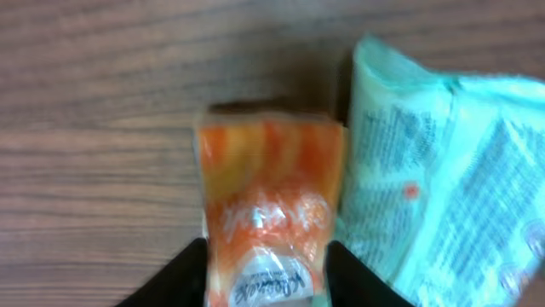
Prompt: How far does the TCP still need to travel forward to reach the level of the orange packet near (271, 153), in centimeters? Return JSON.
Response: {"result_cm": 1.4}

